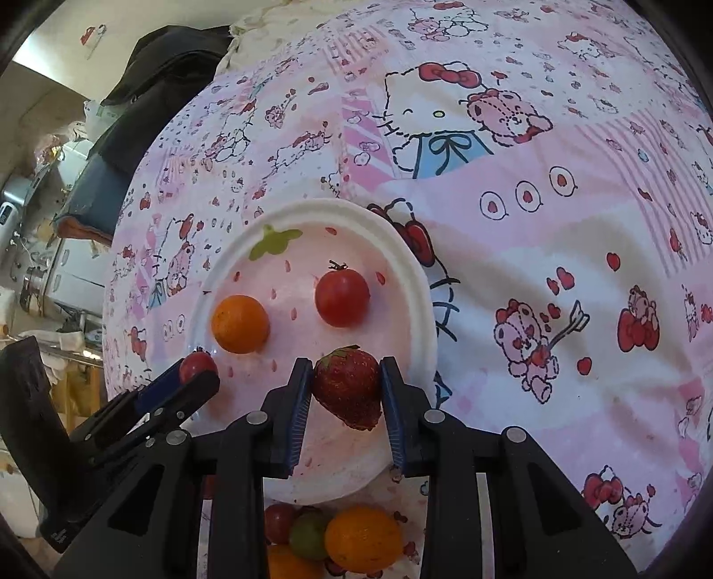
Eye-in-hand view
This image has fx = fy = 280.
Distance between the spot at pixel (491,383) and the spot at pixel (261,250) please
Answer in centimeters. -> 18.3 cm
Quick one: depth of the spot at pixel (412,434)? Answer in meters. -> 0.069 m
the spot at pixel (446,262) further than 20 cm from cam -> no
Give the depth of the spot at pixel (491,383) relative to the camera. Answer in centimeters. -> 11.6 cm
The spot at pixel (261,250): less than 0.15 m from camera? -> no
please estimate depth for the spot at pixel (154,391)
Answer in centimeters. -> 15.3 cm
